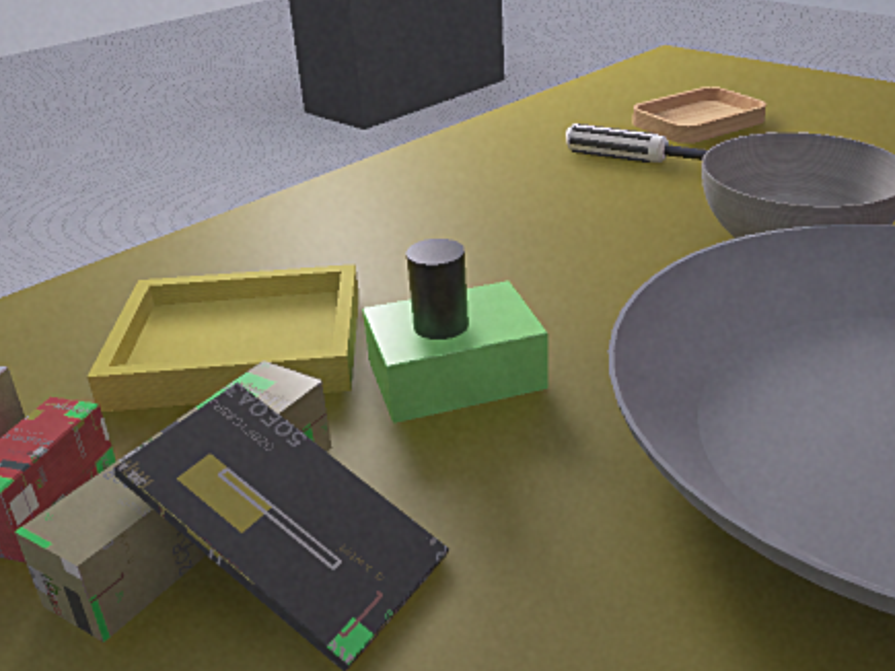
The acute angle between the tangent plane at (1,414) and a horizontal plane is 90 degrees.
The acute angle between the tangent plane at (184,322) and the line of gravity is 90 degrees.
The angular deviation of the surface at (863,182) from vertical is 25 degrees.
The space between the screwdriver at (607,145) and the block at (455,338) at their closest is 24.5 centimetres.
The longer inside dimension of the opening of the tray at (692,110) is 8.9 centimetres.
